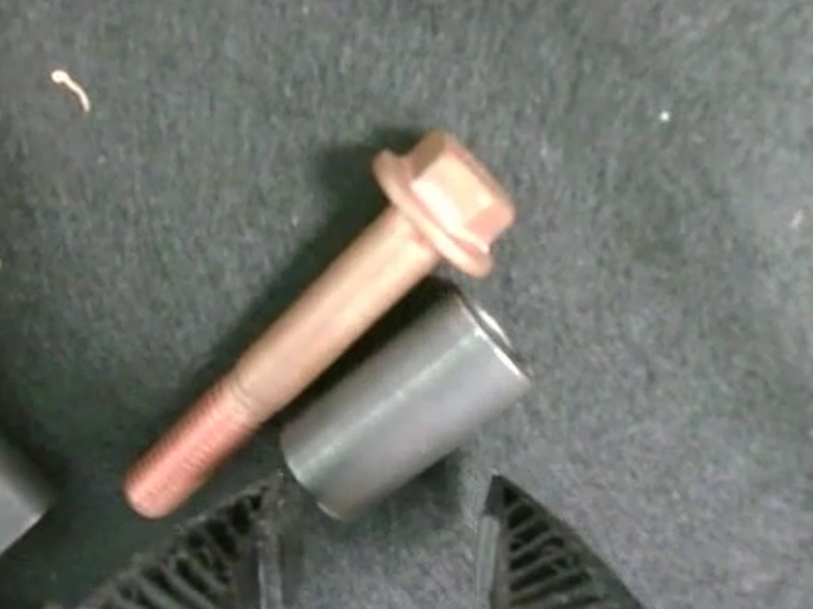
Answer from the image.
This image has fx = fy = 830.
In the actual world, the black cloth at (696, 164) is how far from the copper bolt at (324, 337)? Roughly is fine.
The distance is about 0.06 metres.
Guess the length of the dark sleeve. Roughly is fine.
Somewhere around 0.04 metres.
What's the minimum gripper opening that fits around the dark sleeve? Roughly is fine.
roughly 0.02 metres
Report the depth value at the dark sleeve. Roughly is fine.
Approximately 0.13 metres.
